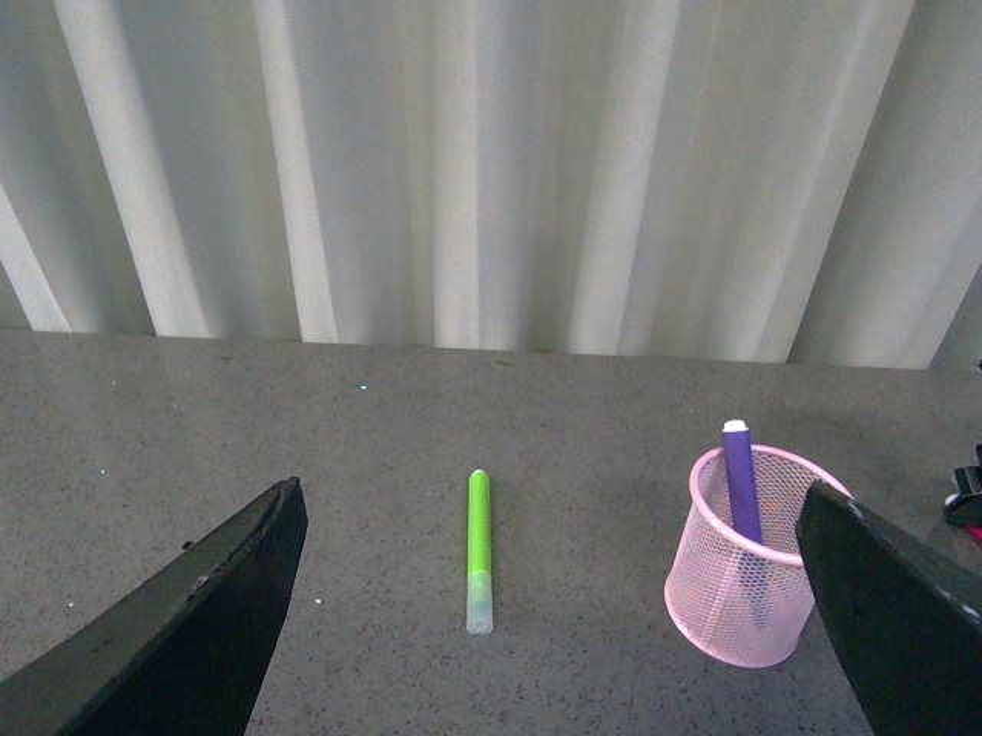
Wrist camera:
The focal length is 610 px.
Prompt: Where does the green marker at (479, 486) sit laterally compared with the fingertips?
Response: 1.7 cm left

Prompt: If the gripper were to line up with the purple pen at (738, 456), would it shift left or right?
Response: right

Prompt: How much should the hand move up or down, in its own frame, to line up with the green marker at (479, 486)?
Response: 23.2 cm down

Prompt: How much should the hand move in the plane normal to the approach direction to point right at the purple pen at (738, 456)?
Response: 13.4 cm right, 14.6 cm down

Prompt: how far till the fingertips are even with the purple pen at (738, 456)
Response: 20.4 cm

